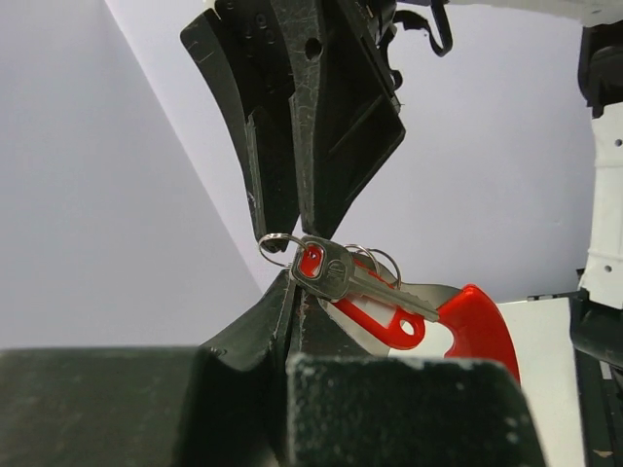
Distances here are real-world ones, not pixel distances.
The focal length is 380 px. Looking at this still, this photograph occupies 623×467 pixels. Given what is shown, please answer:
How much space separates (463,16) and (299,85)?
566 millimetres

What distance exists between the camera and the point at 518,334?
0.618 metres

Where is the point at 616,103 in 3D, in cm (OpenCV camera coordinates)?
(28.8, -12.6, 35.5)

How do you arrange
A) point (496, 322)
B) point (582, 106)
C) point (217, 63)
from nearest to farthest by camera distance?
1. point (496, 322)
2. point (217, 63)
3. point (582, 106)

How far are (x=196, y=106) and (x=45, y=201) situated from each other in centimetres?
39.5

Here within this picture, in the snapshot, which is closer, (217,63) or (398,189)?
(217,63)

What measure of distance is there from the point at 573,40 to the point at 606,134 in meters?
0.282

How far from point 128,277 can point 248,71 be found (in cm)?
71.5

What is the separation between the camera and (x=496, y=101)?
24.63 inches

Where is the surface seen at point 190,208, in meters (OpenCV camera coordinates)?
(-0.299, -0.073, 0.960)

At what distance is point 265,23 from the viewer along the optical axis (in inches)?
7.20

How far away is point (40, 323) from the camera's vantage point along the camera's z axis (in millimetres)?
654

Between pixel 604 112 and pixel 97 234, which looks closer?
pixel 604 112

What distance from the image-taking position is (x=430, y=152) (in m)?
0.712

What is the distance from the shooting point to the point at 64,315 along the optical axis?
2.249 feet

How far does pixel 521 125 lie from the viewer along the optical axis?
0.625 meters

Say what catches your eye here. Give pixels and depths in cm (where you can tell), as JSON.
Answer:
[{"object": "small red plastic tag", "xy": [394, 334], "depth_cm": 13.3}, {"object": "tiny silver metal key", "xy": [336, 275], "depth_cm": 13.5}, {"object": "thin red-and-silver loop keyring", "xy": [311, 260]}]

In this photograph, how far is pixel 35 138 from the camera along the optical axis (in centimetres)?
70.5
